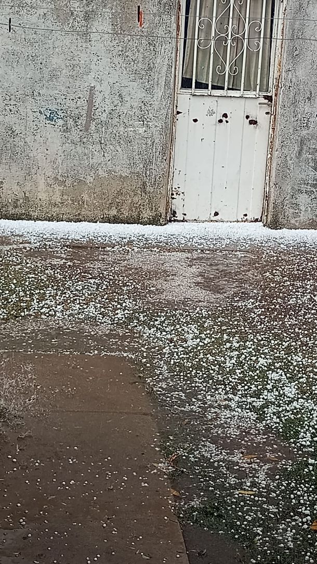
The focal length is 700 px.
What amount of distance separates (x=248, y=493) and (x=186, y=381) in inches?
41.1

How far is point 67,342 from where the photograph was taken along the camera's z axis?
4.20 meters

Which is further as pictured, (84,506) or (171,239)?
(171,239)

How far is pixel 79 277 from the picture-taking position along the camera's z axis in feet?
18.0

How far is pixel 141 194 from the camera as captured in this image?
7.36 m

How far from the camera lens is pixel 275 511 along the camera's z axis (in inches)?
102

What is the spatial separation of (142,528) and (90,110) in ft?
17.9

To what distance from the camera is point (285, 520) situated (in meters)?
2.55

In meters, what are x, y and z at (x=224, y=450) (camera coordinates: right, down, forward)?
(0.29, 0.73, 3.03)

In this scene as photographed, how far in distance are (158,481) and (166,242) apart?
13.8ft

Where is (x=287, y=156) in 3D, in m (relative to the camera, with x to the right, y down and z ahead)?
(1.37, -1.34, 7.48)

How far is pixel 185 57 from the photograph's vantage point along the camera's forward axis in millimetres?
7344

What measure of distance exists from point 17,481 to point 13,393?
807 mm

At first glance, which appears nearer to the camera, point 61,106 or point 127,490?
point 127,490

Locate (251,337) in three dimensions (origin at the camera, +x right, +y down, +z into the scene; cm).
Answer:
(58, 35, 438)

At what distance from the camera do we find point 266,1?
7293mm

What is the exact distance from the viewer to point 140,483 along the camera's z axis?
2.75 m

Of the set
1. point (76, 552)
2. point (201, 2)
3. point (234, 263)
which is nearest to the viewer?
point (76, 552)

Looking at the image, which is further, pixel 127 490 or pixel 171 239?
pixel 171 239

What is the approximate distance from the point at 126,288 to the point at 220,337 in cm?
116

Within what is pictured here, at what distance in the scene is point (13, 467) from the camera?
282 centimetres

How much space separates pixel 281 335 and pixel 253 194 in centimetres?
347

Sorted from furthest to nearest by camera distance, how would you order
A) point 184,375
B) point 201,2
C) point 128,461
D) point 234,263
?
point 201,2
point 234,263
point 184,375
point 128,461
